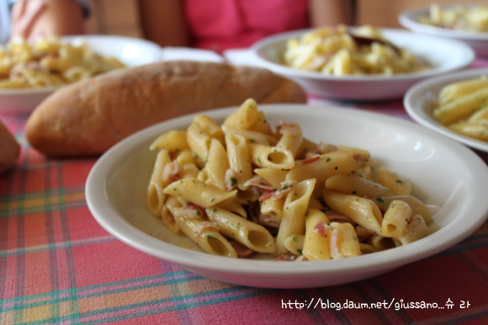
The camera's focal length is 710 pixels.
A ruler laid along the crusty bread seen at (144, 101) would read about 23.0 centimeters.
